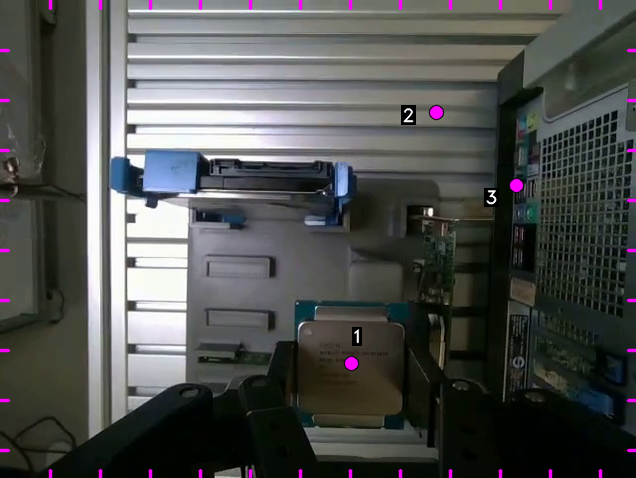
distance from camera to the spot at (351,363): 137 millimeters
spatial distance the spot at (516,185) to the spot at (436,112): 92 millimeters
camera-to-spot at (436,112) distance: 341 millimeters
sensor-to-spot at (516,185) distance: 317 millimeters
